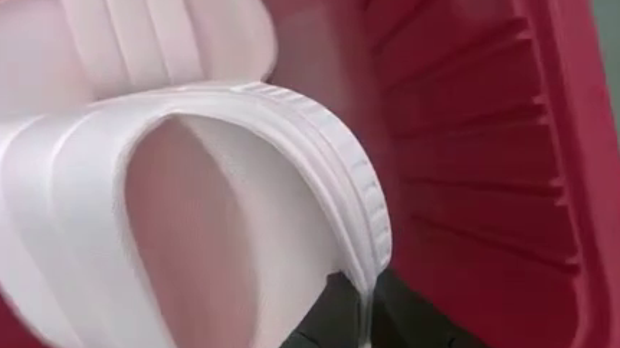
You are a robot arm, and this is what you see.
<question>How far away from the viewer does the surface at (397, 58) sit?</question>
<answer>About 0.302 m.</answer>
<question>farther from camera: the surface at (452, 202) than the surface at (501, 3)?</question>
<answer>Yep.</answer>
<question>depth check: the surface at (515, 125) vs the surface at (219, 33), which is farther</question>
<answer>The surface at (219, 33).</answer>
